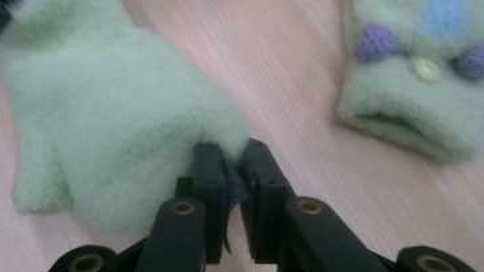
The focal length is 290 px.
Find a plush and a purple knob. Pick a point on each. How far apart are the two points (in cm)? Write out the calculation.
Plush: pixel (118, 106), depth ≈ 10.4 cm
Purple knob: pixel (375, 46), depth ≈ 12.1 cm
Gap in the image plane ≈ 10.7 cm
Depth gap = 12.1 - 10.4 = 1.7 cm
Distance = sqrt(gap in the image plane^2 + depth gap^2) = sqrt(10.7^2 + 1.7^2) = 10.8 cm
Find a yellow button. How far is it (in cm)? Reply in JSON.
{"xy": [428, 71], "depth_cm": 12.0}
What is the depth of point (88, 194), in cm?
8.2
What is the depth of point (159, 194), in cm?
8.5
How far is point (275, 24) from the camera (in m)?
0.149
